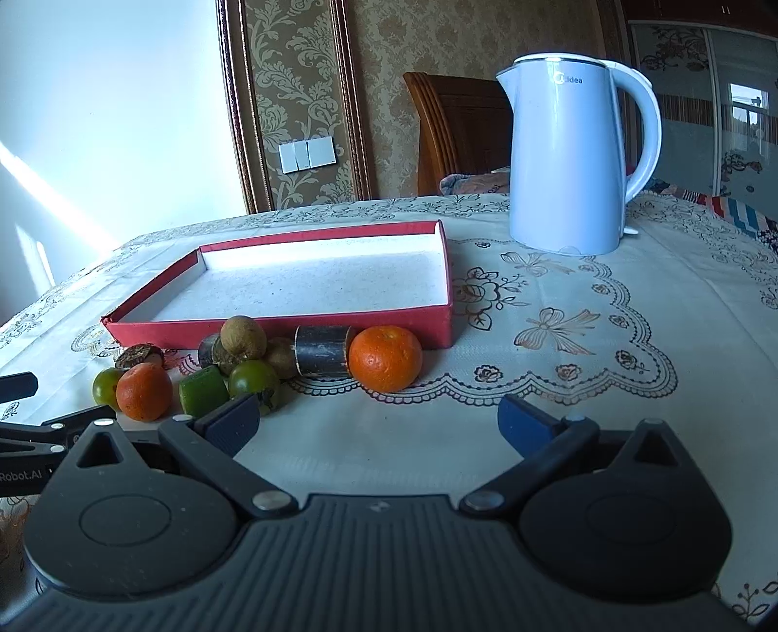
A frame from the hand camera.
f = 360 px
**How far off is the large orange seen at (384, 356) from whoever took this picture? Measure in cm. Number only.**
20.5

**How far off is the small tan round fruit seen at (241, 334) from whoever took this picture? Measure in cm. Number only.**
21.1

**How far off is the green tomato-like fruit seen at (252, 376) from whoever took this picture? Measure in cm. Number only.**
20.1

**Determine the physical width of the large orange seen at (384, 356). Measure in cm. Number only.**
4.4

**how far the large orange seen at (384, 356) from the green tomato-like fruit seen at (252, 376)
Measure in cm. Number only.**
7.8

